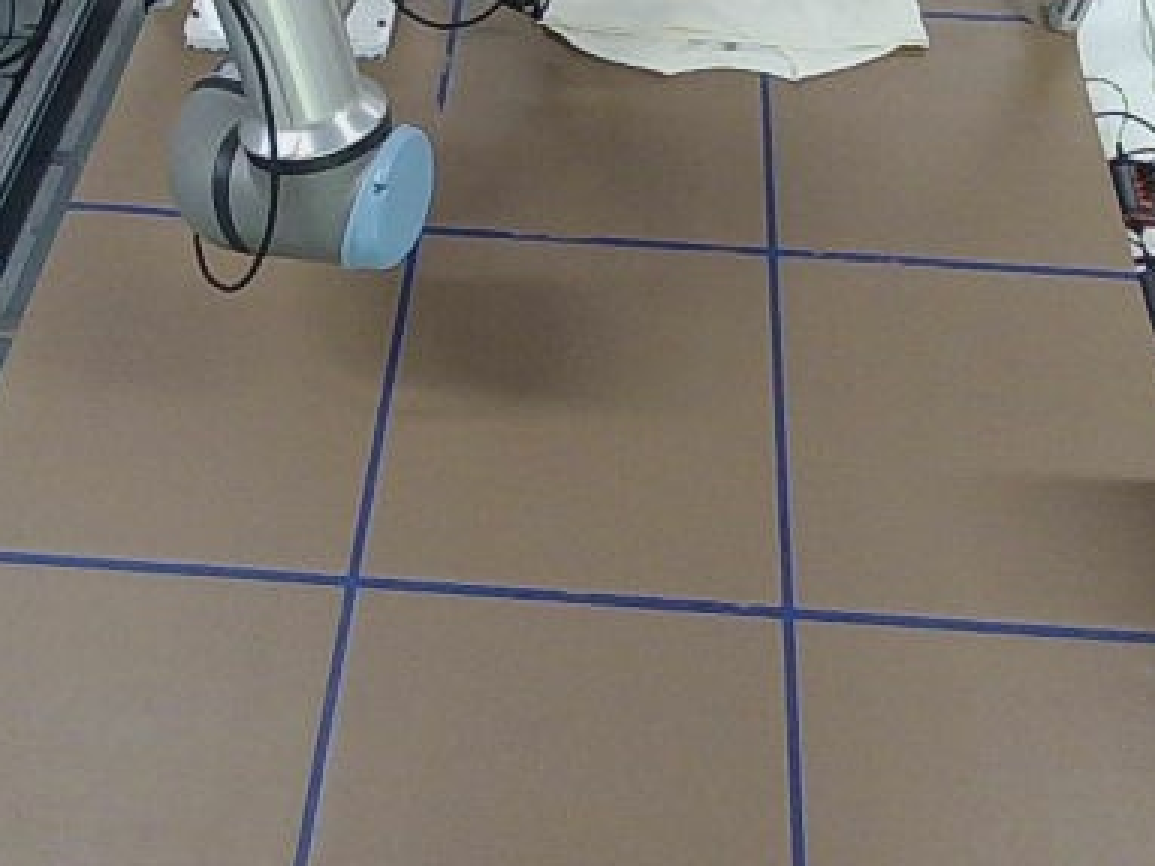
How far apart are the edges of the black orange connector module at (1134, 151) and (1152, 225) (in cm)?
9.3
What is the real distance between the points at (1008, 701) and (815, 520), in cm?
22.0
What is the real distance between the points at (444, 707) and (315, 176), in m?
0.471
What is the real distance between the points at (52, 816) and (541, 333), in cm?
60.8
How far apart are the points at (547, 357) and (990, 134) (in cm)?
61.7
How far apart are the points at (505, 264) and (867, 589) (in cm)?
49.9
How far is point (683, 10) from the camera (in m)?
1.450
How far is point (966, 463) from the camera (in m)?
1.093
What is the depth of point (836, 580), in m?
1.026
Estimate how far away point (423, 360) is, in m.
1.157
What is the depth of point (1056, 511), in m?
1.063
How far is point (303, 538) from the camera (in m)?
1.046
